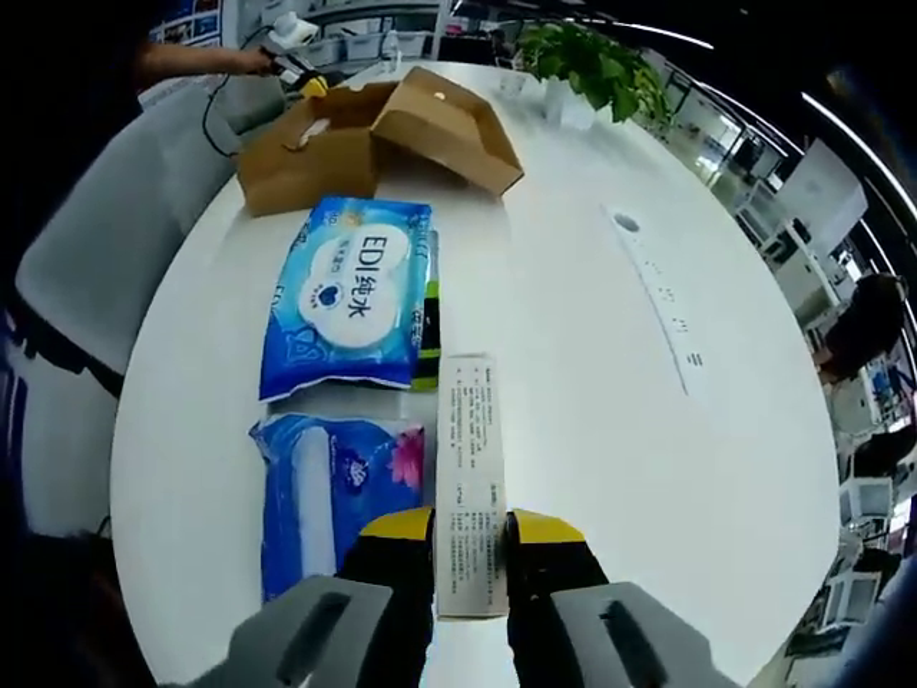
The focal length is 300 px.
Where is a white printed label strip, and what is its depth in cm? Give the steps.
Pixel: (469, 457)
Edge pixels: (437, 487), (503, 485)
Apparent size = √((503 - 437)² + (487 - 485)²) = 66 px
Physical size ≈ 2.6 cm
Distance = focal length · physical size / apparent size = 300 · 2.6 / 66 = 11.8 cm
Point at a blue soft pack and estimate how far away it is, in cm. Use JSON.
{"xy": [346, 321], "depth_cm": 17.9}
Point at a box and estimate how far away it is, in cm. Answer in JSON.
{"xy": [479, 149], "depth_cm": 23.4}
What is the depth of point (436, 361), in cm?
20.7
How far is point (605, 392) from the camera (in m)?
0.224
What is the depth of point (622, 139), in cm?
60.6
